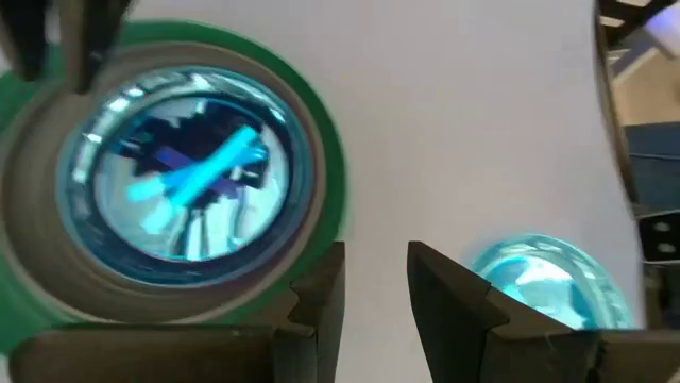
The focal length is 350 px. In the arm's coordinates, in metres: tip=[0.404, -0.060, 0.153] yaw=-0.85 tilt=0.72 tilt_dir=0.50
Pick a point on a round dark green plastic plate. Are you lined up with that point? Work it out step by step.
Round dark green plastic plate: pixel (29, 315)
Where the gripper would land if lowered vertically: (317, 291)
Gap right in the picture: about -0.165 m
Gap up in the picture: about -0.018 m
Picture right, in the arm's axes = (cos(yaw), sin(yaw)) = (cos(-0.85), sin(-0.85)) = (0.660, -0.751)
Picture up, in the arm's axes = (-sin(yaw), cos(yaw)) = (0.751, 0.660)
Move = gap right * picture right + gap up * picture up = -0.165 * (0.660, -0.751) + (-0.018) * (0.751, 0.660) = (-0.122, 0.112) m
Goal = tip + move = (0.404, -0.060) + (-0.122, 0.112) = (0.282, 0.052) m
Distance to move = sqrt((-0.122)^2 + 0.112^2) = 0.166 m
Lined up (within 0.02 m)? 0.166 >= 0.02, so no
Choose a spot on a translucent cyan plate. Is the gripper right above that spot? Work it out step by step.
Translucent cyan plate: pixel (532, 265)
Where the gripper would land if lowered vertically: (317, 291)
Gap right in the picture: about 0.186 m
Gap up in the picture: about 0.023 m
Picture right, in the arm's axes = (cos(yaw), sin(yaw)) = (cos(-0.85), sin(-0.85)) = (0.660, -0.751)
Picture up, in the arm's axes = (-sin(yaw), cos(yaw)) = (0.751, 0.660)
Move = gap right * picture right + gap up * picture up = 0.186 * (0.660, -0.751) + 0.023 * (0.751, 0.660) = (0.140, -0.125) m
Goal = tip + move = (0.404, -0.060) + (0.140, -0.125) = (0.544, -0.185) m
Distance to move = sqrt(0.140^2 + (-0.125)^2) = 0.188 m
Lined up (within 0.02 m)? 0.188 >= 0.02, so no
